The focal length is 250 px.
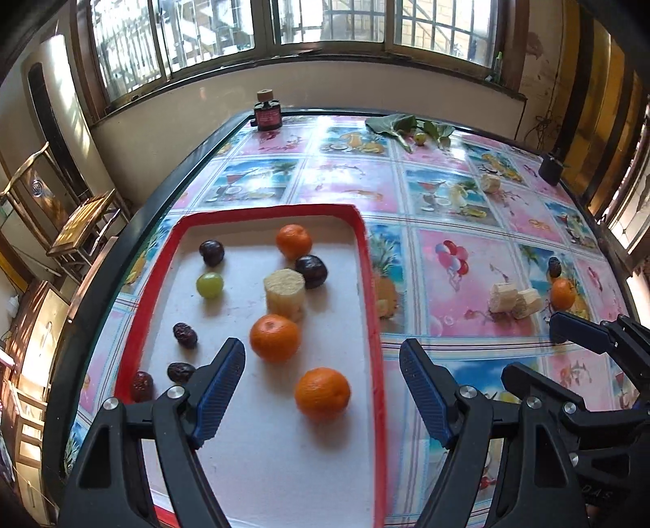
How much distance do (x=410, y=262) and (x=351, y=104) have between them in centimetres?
112.1

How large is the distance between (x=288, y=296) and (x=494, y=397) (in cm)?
18.8

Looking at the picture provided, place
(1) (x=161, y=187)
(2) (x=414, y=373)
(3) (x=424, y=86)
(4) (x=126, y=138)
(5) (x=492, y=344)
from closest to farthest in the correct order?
(2) (x=414, y=373) < (5) (x=492, y=344) < (1) (x=161, y=187) < (3) (x=424, y=86) < (4) (x=126, y=138)

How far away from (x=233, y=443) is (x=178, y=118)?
154.4 centimetres

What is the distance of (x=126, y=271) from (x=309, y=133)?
0.39 meters

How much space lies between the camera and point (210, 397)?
2.90 inches

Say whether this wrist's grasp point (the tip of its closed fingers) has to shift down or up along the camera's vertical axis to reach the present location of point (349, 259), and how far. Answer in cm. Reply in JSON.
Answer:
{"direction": "up", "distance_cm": 4.9}

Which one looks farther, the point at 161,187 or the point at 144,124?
the point at 144,124

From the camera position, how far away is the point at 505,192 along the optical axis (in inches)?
12.41

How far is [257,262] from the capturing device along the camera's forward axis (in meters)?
0.24

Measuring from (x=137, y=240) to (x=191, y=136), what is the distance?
1.27 metres

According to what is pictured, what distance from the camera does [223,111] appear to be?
3.419 ft

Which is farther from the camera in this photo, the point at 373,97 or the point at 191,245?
the point at 373,97

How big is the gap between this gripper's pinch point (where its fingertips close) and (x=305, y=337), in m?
0.07

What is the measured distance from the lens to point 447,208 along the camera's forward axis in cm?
28.4

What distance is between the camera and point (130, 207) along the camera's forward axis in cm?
156.1

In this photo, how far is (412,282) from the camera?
0.728 feet

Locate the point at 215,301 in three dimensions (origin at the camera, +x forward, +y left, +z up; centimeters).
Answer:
(21.3, 9.7, -2.4)

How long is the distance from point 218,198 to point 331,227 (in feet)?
0.57

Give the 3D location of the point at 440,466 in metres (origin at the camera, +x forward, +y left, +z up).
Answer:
(0.127, -0.086, -0.139)

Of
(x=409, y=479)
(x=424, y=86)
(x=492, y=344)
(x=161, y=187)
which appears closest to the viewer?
(x=409, y=479)

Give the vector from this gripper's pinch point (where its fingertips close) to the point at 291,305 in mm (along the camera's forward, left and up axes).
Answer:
(50, 22, 13)

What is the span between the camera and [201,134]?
1.15 m

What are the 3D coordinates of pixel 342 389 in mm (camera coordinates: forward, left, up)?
(142, -12, -70)

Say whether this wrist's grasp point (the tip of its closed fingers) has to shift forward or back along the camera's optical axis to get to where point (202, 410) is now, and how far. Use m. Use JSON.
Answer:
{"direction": "back", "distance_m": 0.065}

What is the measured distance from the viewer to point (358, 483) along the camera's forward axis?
0.409 feet

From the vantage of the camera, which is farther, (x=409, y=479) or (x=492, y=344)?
(x=492, y=344)
